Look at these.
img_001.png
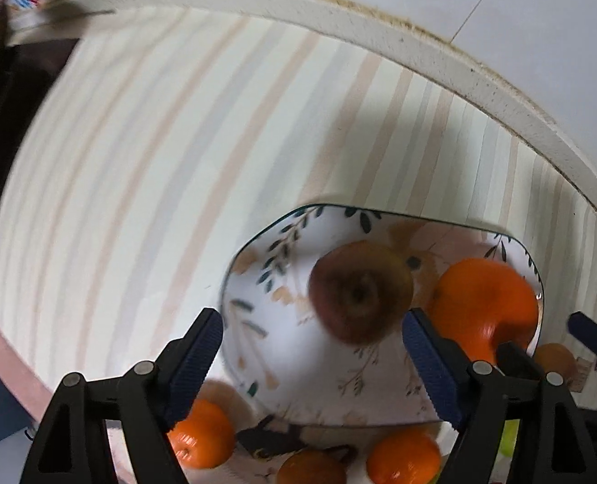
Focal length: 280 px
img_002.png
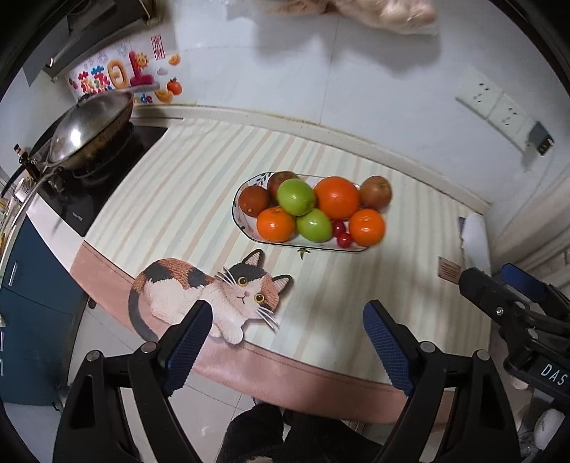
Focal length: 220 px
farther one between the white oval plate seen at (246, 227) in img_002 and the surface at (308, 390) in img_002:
The white oval plate seen at (246, 227) in img_002.
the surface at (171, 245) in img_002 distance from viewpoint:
37.0 centimeters.
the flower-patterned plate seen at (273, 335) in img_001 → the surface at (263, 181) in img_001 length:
11.5 centimeters.
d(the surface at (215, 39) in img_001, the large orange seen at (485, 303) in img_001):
32.2 centimeters.
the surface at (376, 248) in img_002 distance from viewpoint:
38.9 centimeters.
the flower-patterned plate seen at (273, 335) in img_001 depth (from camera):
19.0 centimeters.
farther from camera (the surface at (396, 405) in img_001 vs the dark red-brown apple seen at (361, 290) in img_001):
The surface at (396, 405) in img_001.
